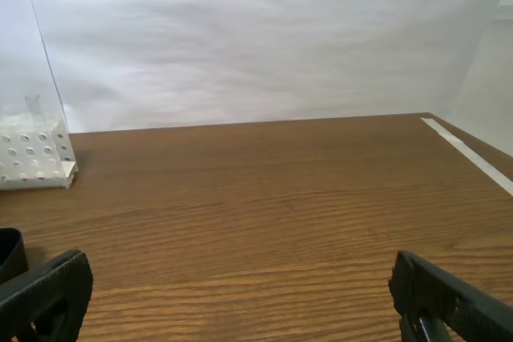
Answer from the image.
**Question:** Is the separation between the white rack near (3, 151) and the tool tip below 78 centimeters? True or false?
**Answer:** true

